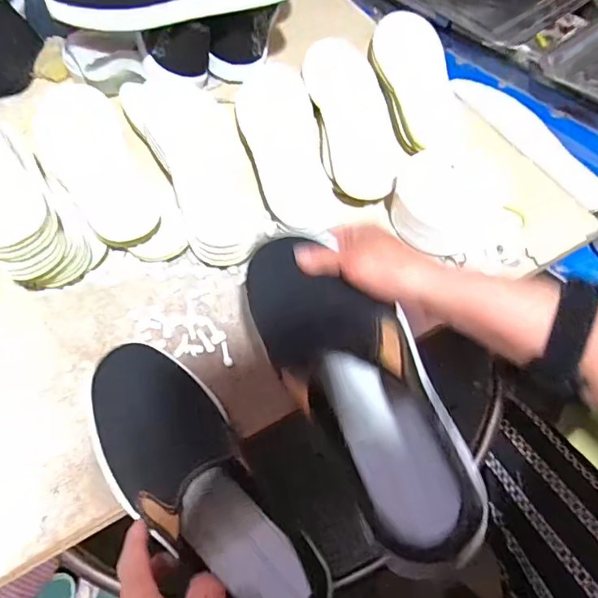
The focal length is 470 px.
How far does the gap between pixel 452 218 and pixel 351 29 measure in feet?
1.16

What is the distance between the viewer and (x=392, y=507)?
0.29 metres

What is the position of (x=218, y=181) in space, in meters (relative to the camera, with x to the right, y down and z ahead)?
(-0.088, -0.129, 0.521)

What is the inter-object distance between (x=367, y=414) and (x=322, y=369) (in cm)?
4.6

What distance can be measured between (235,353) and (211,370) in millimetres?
26

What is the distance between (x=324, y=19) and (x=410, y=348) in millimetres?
576

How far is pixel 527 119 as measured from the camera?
65.2 centimetres

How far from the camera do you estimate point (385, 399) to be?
0.33 metres

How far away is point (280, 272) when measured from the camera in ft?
1.18

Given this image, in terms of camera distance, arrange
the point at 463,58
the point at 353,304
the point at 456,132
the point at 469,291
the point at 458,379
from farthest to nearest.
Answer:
the point at 463,58 > the point at 458,379 > the point at 456,132 > the point at 353,304 > the point at 469,291

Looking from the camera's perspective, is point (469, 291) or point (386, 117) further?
point (386, 117)

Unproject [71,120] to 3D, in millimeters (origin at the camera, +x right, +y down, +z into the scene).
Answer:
(-257, -202, 536)

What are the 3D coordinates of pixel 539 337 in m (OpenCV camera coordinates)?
(0.149, 0.024, 0.293)

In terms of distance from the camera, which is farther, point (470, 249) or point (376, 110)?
point (376, 110)

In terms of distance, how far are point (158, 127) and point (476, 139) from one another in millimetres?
373

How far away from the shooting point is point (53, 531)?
0.36m

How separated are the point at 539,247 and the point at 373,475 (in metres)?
0.33

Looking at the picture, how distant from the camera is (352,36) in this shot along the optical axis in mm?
667

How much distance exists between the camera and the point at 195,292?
1.527 ft

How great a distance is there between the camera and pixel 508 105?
2.179ft

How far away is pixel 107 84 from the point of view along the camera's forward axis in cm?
59.7

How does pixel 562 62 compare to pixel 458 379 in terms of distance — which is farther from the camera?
pixel 562 62

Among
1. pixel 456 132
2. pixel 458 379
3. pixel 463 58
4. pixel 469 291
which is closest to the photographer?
pixel 469 291
